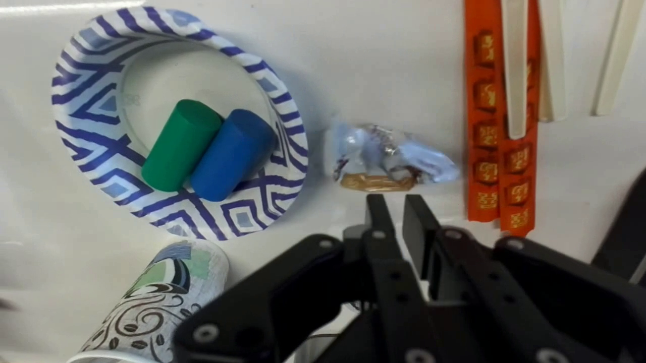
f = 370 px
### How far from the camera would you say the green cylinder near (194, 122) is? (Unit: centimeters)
22.0

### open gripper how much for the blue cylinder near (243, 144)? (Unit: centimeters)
3.2

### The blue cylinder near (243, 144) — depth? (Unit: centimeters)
22.3

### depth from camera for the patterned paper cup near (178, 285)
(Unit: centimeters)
27.0

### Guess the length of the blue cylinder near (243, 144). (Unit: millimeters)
67

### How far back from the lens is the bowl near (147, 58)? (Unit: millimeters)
223

